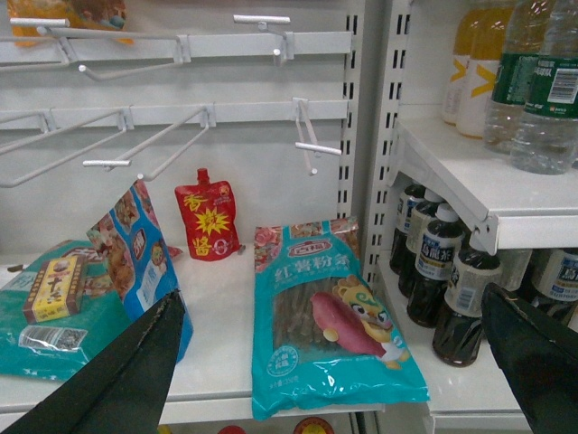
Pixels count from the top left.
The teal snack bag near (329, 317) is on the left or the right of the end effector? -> Right.
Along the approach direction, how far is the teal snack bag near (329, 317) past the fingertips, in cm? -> Roughly 27.4cm.
